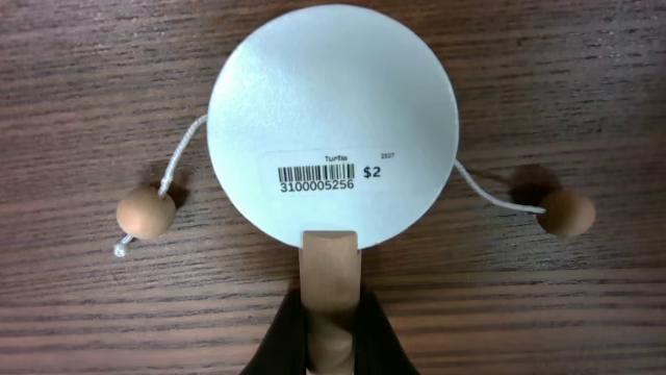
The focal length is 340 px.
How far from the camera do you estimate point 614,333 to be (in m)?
0.109

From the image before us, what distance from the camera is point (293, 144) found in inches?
2.57

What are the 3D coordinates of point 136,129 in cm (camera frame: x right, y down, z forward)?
(-4.4, -1.3, 7.6)

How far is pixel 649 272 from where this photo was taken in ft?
0.328

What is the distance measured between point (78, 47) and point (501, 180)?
10.0 cm

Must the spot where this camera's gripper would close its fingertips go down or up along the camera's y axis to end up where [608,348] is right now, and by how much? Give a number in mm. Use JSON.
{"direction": "down", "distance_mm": 20}

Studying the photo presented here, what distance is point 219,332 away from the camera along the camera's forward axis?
0.101 m

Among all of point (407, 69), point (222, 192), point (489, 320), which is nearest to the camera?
point (407, 69)

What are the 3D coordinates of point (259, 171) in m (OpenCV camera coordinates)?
(-0.015, -0.003, 0.067)

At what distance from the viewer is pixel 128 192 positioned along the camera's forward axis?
0.082 m

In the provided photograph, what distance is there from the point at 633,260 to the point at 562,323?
28 mm

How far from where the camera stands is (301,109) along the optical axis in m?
0.063

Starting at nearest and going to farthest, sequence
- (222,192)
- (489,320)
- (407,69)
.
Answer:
(407,69), (222,192), (489,320)

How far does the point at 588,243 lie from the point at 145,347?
0.134 meters

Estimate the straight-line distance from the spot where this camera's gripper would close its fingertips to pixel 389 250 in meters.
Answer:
0.024

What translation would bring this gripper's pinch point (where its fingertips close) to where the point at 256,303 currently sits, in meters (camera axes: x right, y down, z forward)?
(-0.021, 0.000, 0.002)

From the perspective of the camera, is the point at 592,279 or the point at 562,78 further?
the point at 592,279

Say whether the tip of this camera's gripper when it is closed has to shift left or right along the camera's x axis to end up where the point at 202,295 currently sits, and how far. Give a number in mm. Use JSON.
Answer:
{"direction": "left", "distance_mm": 36}

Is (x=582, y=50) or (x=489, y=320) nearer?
(x=582, y=50)

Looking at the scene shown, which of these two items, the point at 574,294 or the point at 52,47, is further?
the point at 574,294

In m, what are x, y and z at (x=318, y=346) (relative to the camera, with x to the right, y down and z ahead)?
(-0.003, 0.038, 0.080)

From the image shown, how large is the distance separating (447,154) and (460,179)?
0.021 meters

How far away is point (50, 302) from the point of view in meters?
0.093

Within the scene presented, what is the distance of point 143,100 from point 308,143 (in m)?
0.039

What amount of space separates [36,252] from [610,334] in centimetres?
17.2

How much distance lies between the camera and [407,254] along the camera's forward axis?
0.303 feet

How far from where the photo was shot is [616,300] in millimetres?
104
